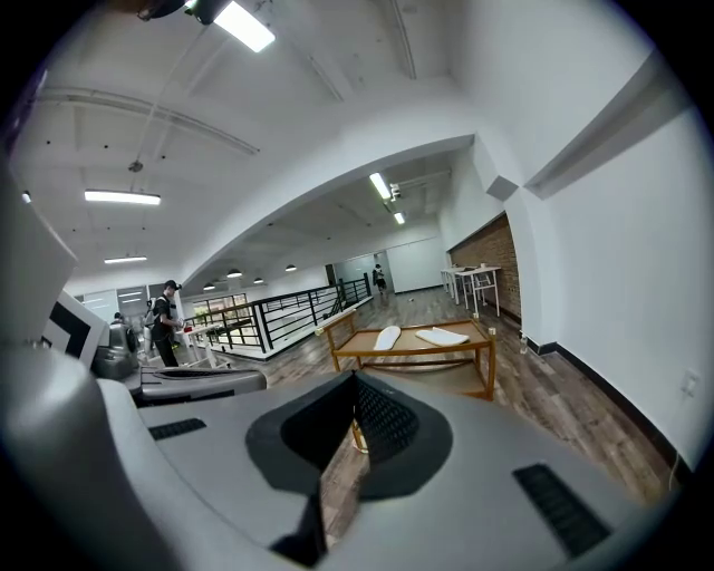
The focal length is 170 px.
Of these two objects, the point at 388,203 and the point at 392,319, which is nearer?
the point at 392,319

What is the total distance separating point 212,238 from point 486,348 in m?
4.819

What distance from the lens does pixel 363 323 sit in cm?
372.3

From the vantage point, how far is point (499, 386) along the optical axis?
2.999 ft

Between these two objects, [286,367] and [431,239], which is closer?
[286,367]

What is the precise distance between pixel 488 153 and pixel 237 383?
1.987 meters

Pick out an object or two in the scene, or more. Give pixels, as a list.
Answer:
- person (165, 322)

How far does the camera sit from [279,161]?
191.3 centimetres

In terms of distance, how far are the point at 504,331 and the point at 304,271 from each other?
5068 millimetres

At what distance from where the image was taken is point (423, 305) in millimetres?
4132

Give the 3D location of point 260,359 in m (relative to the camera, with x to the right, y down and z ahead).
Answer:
(-1.558, 1.155, 2.444)

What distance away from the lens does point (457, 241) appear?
12.472 ft

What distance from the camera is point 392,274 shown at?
220.19 inches

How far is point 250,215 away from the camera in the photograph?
7.324 feet

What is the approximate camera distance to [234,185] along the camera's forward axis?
2.307 m

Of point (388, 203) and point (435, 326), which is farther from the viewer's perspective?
point (388, 203)

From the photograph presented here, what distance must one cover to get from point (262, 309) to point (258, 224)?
1384mm

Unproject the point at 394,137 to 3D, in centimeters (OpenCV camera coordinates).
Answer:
(39.5, -153.8, 134.4)
